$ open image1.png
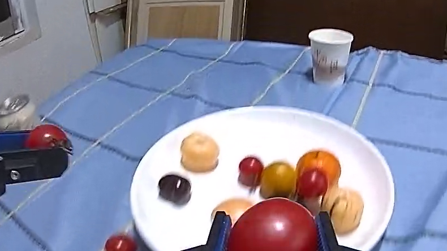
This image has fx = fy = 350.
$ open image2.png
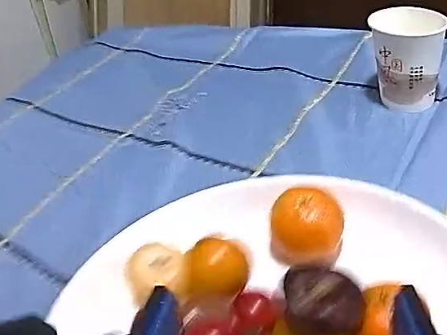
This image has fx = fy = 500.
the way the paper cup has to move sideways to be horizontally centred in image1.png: left.
